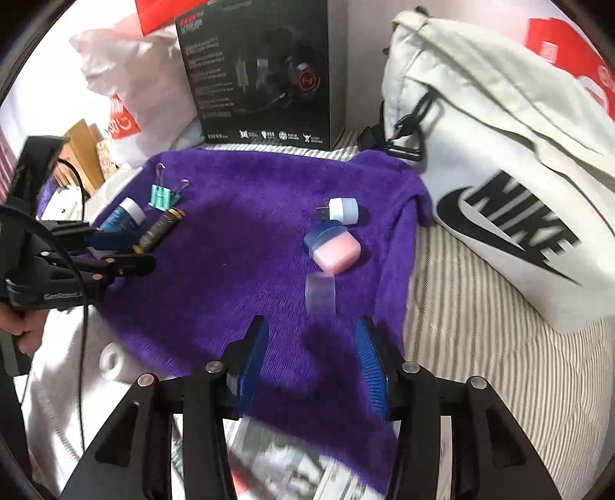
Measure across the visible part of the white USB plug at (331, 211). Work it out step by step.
True size ≈ 3.5 cm
Edges: (316, 211), (358, 211)
Apparent size = 358 - 316 = 42 px
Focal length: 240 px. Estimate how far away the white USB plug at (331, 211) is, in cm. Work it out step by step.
Distance = focal length · true size / apparent size = 240 · 3.5 / 42 = 20.0 cm
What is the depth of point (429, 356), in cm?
13.9
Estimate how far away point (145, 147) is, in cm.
27.6
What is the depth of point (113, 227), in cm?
18.4
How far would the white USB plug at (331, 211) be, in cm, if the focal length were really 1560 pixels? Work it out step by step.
Distance = focal length · true size / apparent size = 1560 · 3.5 / 42 = 130.0 cm
